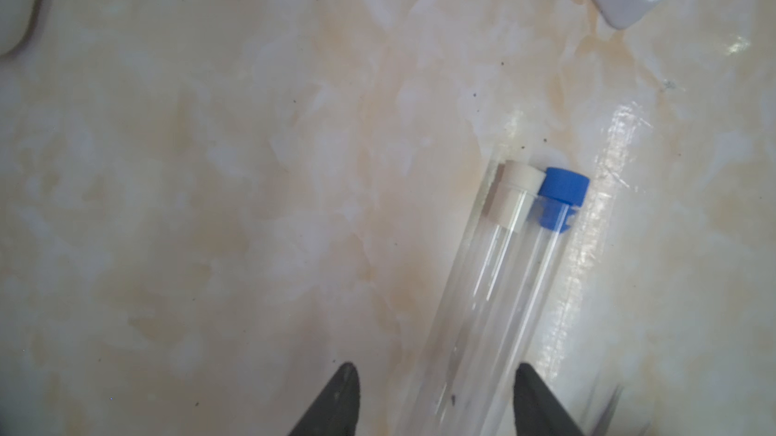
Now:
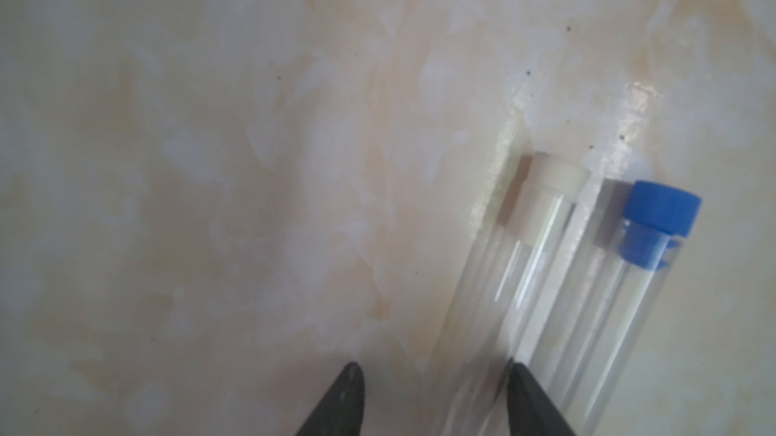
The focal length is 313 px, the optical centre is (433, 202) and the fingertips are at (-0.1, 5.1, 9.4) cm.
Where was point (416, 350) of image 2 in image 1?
[396, 305]
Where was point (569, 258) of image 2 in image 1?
[518, 232]
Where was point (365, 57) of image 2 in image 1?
[357, 86]
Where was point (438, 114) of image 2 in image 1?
[410, 125]
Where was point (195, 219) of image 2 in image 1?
[228, 206]
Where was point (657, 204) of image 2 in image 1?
[561, 184]
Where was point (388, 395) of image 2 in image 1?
[375, 341]
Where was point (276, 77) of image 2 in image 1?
[292, 101]
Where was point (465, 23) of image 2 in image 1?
[428, 61]
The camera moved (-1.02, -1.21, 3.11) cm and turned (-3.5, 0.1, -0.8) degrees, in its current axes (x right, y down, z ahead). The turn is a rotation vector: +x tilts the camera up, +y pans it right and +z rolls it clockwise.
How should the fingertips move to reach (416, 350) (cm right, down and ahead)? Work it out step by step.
Match in image 1: (396, 305)
Lens distortion: small
With the camera's turn undone = (396, 305) rotated by (3.5, -0.1, 0.8) degrees = (395, 284)
Parallax in y = 284 - 350 = -66 px
Pixels from centre = 284 - 202 = 82 px
Depth = (focal length × move down - pixels from centre × move ahead) / parallax = (313 × (-1.21) - 82 × 3.11) / (-66) = (-378.73 - 255.02) / (-66) = -633.75 / (-66) = 9.6 cm
Right of the camera ≈ -0.5 cm
Down from the camera ≈ 4.3 cm
Offset = (right, down, depth) - fingertips = (-0.5, 4.3, 9.6) - (-0.1, 5.1, 9.4) = (-0.4, -0.8, 0.2) cm
Would the fingertips close on that exact spot? maybe
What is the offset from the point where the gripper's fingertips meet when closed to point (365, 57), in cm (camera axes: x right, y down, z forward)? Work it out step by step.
Match in image 1: (357, 86)
Lens distortion: small, but non-square pixels can throw off triangulation
Estimated depth ≈ 8.9 cm
Right of the camera ≈ -1.9 cm
Down from the camera ≈ -3.8 cm
Offset = (right, down, depth) - fingertips = (-1.9, -3.8, 8.9) - (-0.1, 5.1, 9.4) = (-1.8, -8.9, -0.5) cm
Would the fingertips close on that exact spot? no
